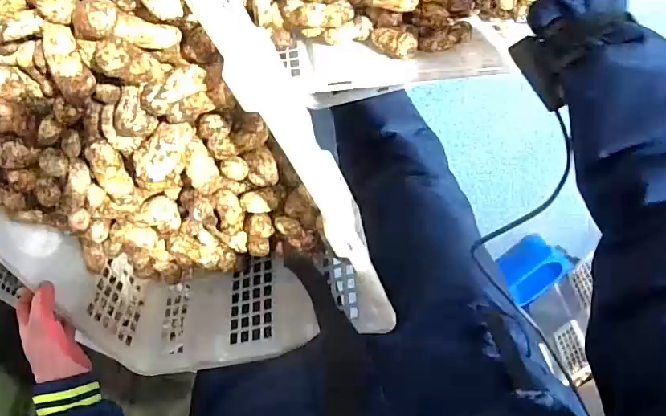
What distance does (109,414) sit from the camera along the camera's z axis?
39.1cm

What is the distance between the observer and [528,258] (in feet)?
4.715

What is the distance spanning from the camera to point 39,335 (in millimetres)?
403

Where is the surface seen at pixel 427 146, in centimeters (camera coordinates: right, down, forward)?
(14.8, -9.5, 76.2)

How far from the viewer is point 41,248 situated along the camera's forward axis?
479 mm

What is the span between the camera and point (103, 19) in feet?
0.846

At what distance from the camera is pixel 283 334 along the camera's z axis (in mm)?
544

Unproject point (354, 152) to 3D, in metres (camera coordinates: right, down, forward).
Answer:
(0.034, -0.089, 0.792)

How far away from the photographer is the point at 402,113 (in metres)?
0.823

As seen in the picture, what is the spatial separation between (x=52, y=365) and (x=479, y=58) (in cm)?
52.9

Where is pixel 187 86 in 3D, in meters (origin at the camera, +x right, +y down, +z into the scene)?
(-0.100, -0.084, 0.326)

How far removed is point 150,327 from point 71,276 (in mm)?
138

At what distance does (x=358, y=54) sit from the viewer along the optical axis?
50.7cm

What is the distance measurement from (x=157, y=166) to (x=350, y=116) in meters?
0.545

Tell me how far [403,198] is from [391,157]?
0.092 m

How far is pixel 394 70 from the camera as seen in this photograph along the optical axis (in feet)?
1.641
